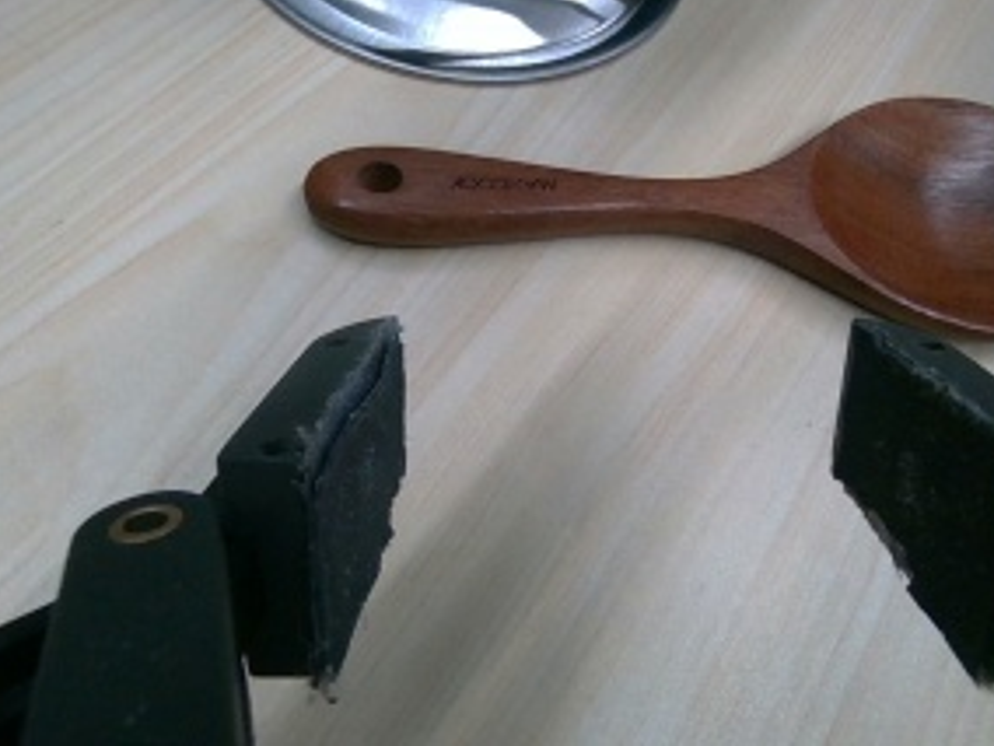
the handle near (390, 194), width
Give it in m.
0.019 m
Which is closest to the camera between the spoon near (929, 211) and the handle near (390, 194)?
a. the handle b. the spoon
a.
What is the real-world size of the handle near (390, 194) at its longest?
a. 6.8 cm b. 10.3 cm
b.
